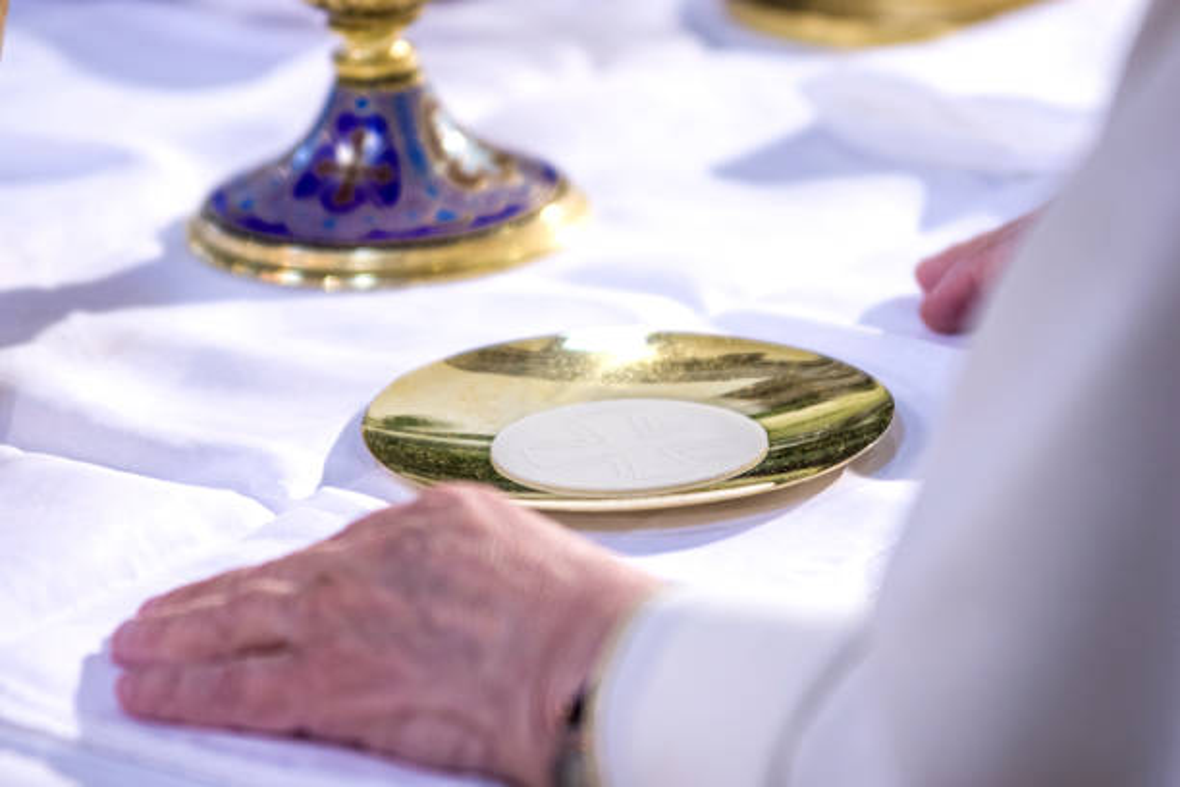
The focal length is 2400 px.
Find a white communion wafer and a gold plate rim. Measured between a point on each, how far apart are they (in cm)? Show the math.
White communion wafer: pixel (629, 446), depth ≈ 66.7 cm
Gold plate rim: pixel (643, 500), depth ≈ 63.3 cm
Gap in the image plane ≈ 1.4 cm
Depth gap = 66.7 − 63.3 = 3.4 cm
Straight-line distance = √(gap in the image plane² + depth gap²) = √(1.4² + 3.4²) = 3.7 cm
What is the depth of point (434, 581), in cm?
53.8
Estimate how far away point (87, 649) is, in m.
0.591
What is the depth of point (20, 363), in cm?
76.8
